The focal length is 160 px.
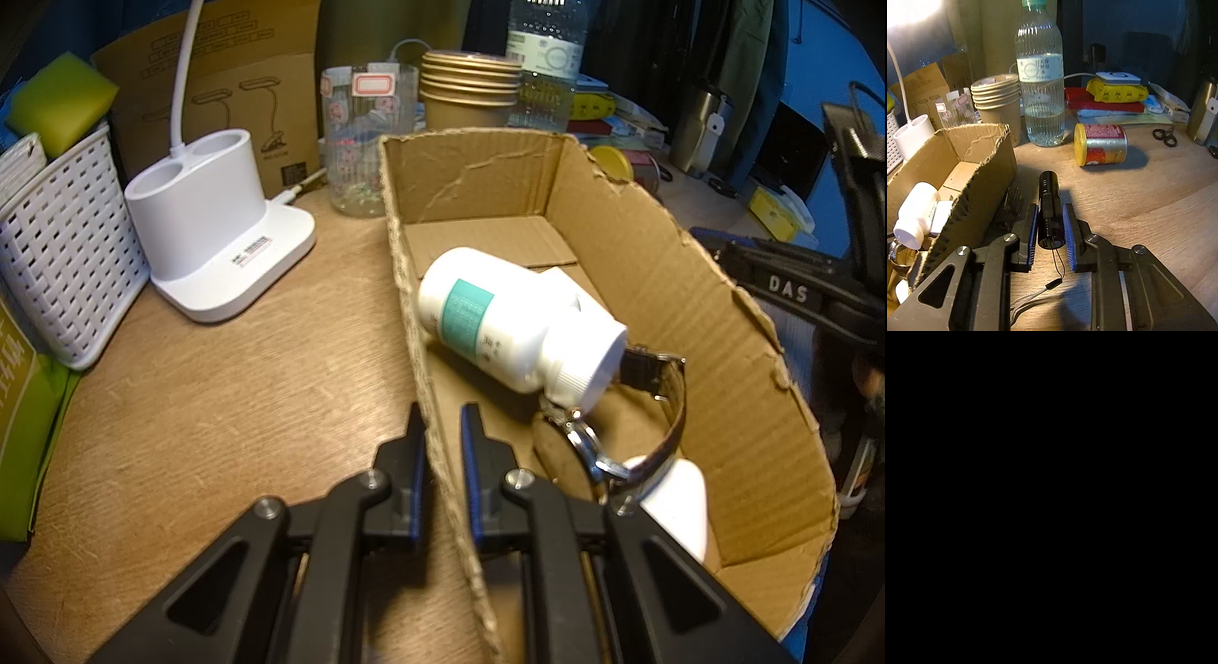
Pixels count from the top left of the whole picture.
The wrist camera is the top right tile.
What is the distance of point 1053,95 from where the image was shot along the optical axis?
0.197m

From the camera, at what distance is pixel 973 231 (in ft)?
0.379

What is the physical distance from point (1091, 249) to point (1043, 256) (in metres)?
0.079

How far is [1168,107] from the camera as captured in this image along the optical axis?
12.18 inches

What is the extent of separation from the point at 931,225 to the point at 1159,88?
56.1cm

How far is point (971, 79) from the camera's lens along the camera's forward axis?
1.021 feet

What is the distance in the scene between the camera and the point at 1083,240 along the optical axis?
7.7 cm

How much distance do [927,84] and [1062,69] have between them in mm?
252

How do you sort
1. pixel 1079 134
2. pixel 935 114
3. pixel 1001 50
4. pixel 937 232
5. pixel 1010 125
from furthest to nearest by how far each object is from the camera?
pixel 1001 50, pixel 935 114, pixel 1010 125, pixel 1079 134, pixel 937 232

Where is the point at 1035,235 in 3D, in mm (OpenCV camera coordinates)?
(-10, 42, 87)

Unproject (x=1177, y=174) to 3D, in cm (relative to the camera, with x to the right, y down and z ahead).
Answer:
(20.3, 1.4, 19.4)

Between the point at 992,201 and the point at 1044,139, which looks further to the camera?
the point at 1044,139

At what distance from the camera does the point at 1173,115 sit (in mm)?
308

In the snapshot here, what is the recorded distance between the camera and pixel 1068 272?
11.8 cm

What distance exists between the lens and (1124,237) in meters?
0.137

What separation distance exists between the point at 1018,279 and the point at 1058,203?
0.082 metres

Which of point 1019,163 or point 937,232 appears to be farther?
point 1019,163
